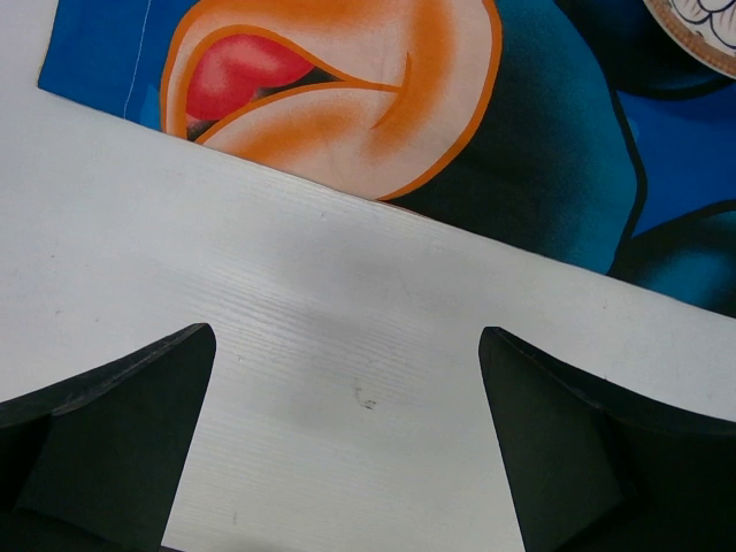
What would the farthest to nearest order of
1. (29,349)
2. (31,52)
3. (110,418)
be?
(29,349) > (31,52) > (110,418)

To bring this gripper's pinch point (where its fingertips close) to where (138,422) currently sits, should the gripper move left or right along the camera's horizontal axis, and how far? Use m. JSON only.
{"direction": "left", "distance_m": 0.045}

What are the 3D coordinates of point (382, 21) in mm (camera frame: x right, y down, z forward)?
(10, -140, 237)

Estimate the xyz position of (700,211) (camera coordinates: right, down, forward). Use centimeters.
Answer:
(19.4, -4.2, 25.5)

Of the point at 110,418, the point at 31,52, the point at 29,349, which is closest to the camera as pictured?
the point at 110,418

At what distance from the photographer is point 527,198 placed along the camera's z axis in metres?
0.256

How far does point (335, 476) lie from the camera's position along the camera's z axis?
0.288m

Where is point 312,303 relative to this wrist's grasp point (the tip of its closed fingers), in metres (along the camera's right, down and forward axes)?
(-0.025, -0.005, 0.120)

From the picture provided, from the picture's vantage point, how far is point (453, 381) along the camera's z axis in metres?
0.279

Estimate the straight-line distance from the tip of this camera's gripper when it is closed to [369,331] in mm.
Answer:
125

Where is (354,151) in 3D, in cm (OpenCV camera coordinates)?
(-0.5, -7.4, 25.3)

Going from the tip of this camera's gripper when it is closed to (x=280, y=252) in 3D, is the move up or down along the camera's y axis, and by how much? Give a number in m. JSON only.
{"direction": "up", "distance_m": 0.035}

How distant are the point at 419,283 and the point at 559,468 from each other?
0.183 meters

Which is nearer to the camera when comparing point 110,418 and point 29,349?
point 110,418

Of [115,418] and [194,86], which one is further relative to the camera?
[194,86]

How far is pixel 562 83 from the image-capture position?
0.243 m

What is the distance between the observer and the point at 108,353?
0.894 feet

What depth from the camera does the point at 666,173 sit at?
25.1 cm

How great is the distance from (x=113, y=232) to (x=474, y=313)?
21.9 cm

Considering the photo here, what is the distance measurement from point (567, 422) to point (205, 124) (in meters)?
0.238

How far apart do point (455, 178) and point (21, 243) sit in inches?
10.08

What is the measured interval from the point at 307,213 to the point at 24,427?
0.668 feet

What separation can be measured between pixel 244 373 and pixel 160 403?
168mm

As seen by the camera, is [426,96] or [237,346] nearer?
[426,96]

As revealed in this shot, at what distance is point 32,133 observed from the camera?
251 mm

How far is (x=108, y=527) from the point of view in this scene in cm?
9.0

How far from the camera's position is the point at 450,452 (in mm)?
287
